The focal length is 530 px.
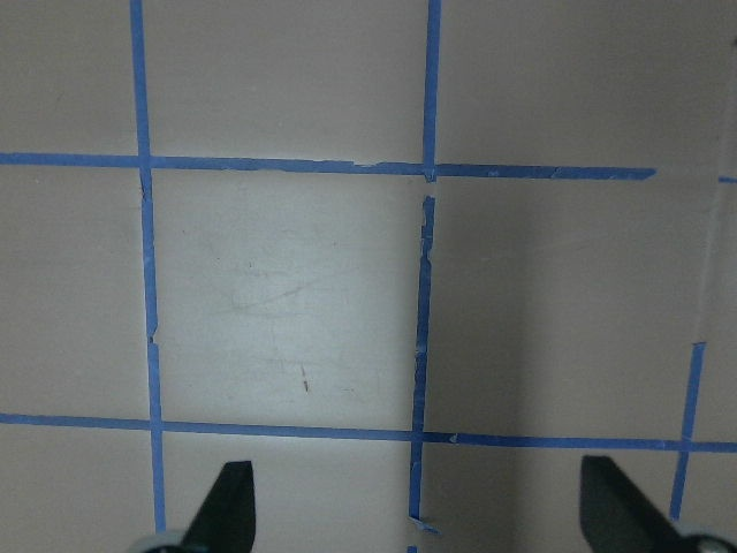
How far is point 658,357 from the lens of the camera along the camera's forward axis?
0.466 meters

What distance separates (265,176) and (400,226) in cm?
12.1

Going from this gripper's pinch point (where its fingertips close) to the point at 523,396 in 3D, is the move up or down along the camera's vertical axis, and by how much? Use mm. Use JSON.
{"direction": "down", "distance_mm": 48}

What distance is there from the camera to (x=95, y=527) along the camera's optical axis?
20.31 inches

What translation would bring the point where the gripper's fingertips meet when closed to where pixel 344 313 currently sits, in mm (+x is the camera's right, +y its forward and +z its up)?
(-36, 308, 27)

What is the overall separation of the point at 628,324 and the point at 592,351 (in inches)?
1.50

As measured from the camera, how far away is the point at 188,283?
1.534 ft

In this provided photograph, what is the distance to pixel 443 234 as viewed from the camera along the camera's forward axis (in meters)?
0.452

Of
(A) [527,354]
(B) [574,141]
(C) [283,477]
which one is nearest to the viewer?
(B) [574,141]

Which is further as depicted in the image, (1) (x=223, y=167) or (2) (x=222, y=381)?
(2) (x=222, y=381)

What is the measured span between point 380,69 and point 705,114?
0.864 feet

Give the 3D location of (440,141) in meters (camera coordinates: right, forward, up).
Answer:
(0.056, 0.438, 0.113)

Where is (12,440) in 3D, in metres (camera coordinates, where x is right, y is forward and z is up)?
(-0.339, 0.501, -0.153)

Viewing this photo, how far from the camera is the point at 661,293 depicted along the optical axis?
1.494 feet

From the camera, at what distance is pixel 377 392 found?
481 millimetres

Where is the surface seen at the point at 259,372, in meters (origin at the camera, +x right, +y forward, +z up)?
(-0.101, 0.481, -0.085)

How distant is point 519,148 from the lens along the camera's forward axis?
43.7cm

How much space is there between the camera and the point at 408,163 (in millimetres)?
442

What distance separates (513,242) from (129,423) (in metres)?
0.383

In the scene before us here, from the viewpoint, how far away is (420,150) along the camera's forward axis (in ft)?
1.443

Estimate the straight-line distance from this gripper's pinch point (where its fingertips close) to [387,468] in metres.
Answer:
0.354

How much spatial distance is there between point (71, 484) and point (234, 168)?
341 mm

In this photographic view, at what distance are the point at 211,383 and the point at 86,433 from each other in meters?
0.131

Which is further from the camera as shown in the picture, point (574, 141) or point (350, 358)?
point (350, 358)

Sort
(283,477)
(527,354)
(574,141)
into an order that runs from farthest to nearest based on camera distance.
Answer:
(283,477)
(527,354)
(574,141)

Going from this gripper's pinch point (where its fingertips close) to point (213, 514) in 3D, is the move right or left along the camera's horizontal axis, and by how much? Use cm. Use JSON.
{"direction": "left", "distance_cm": 4.7}
